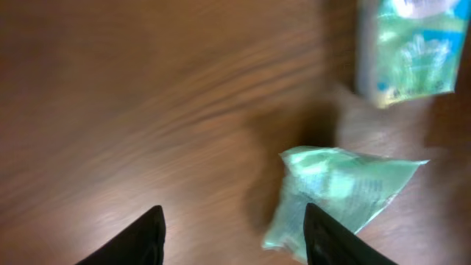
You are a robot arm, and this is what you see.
Operator: how much to move the arm left or right and up or down so it lines up with the turquoise Kleenex pack seen at [413, 29]
Robot: You'd go 10.1 cm to the right and 6.6 cm up.
Operator: The turquoise Kleenex pack seen at [413, 29]: how far in front of the fingers, along the direction the hand points?
Robot: 7.6 cm more.
